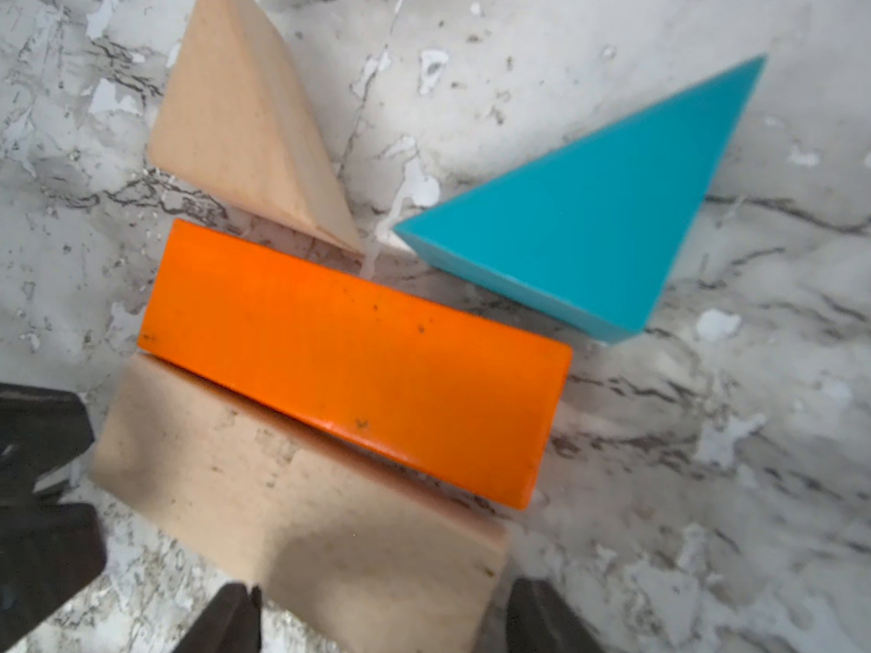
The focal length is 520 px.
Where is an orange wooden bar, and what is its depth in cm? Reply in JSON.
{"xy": [415, 379], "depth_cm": 9.3}
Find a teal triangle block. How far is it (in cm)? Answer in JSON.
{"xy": [565, 234], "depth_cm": 7.6}
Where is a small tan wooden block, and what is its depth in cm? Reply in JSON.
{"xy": [363, 550], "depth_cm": 9.3}
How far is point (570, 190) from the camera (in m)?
0.076
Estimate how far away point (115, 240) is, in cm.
13.4
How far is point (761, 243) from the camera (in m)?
0.092
